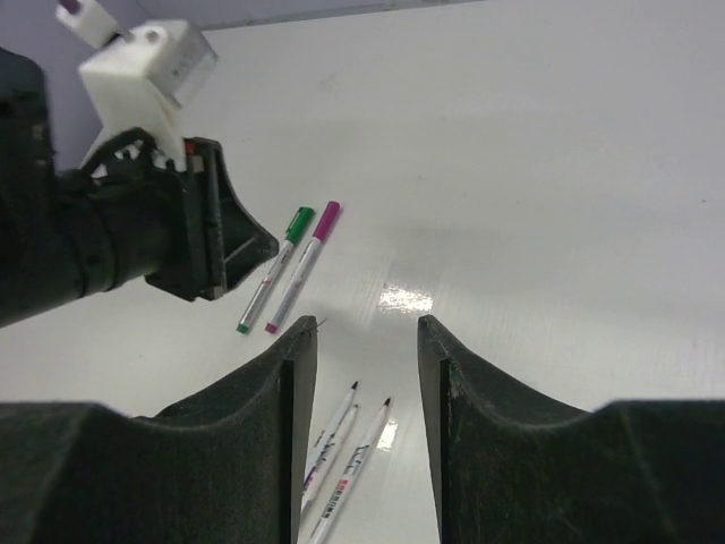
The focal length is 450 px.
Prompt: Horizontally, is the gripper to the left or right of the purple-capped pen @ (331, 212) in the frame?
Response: right

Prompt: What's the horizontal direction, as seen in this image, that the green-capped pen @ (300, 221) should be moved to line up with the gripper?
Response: right

